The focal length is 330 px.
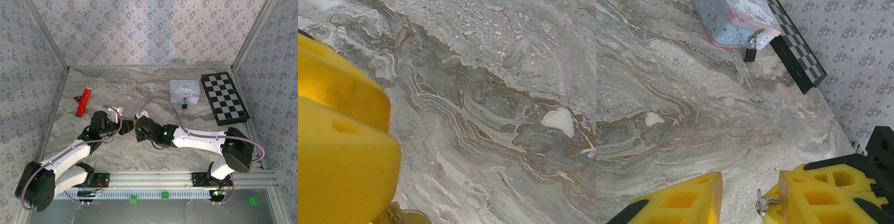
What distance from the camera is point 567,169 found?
0.705 ft

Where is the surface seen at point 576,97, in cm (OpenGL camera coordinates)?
(8.6, 0.9, -23.4)

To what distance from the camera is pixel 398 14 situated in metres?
0.281

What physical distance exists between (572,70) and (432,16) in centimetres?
11.6

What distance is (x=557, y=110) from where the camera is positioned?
0.232m

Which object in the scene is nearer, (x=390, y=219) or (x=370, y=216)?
(x=370, y=216)

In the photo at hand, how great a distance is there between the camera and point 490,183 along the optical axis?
0.709ft

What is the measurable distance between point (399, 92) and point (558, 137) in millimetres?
116

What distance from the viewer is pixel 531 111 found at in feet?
0.766

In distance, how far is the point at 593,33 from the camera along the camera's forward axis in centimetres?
25.3

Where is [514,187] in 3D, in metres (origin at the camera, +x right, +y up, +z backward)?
(0.043, -0.049, -0.214)

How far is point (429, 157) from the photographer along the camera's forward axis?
22.7cm

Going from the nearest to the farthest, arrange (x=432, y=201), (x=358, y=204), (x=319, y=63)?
(x=358, y=204) < (x=319, y=63) < (x=432, y=201)

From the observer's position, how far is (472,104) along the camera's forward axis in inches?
9.45

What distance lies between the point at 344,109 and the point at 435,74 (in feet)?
0.550

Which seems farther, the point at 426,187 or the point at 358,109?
the point at 426,187

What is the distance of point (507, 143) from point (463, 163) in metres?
0.032

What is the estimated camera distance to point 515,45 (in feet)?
0.839

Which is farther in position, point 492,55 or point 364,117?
point 492,55

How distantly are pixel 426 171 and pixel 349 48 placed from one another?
0.127 m

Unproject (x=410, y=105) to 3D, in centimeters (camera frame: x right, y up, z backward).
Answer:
(-2.7, 0.5, -24.5)

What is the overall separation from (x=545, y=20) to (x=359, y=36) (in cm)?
14.7

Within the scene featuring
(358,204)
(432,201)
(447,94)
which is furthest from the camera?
(447,94)
